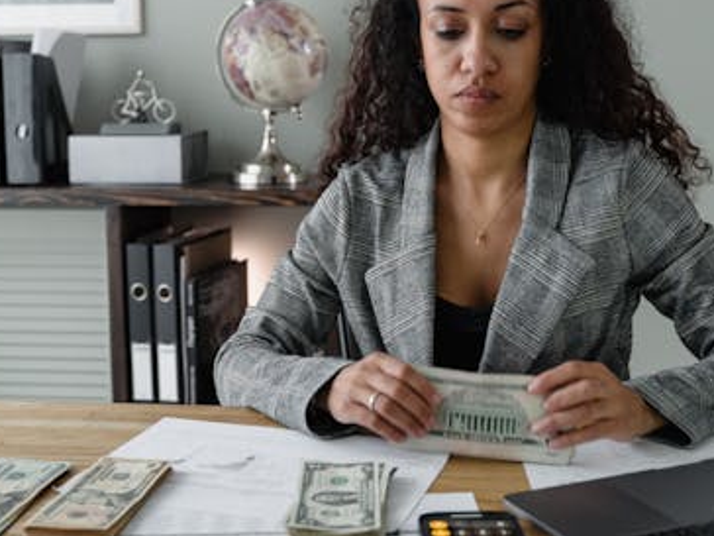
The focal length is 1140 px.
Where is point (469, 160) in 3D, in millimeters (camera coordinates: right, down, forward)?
(164, -157, 1652)

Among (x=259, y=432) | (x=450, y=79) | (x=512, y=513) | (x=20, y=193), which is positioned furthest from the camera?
(x=20, y=193)

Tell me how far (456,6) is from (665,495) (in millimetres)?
795

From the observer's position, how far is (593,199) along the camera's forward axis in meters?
1.54

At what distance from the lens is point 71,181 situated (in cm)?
253

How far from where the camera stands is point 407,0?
177 centimetres

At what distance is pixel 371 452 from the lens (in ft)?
3.97

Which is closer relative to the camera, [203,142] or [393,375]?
[393,375]

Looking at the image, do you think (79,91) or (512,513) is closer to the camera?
(512,513)

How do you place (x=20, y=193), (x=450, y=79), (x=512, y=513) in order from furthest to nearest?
1. (x=20, y=193)
2. (x=450, y=79)
3. (x=512, y=513)

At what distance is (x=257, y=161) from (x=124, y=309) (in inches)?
17.2

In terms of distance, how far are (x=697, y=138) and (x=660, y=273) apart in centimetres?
122

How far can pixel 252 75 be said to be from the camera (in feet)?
8.16

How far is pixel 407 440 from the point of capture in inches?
47.4

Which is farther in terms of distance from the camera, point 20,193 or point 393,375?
point 20,193

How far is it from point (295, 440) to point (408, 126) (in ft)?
2.19

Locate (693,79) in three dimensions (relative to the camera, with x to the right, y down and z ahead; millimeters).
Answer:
(778, -436, 2630)

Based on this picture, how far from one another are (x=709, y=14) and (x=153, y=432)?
6.05ft

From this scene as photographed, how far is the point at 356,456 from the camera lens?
3.93ft

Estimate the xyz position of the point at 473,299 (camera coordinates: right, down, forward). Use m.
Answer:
(0.16, 0.04, 1.62)

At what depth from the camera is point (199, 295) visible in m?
2.47

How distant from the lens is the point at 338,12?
105 inches
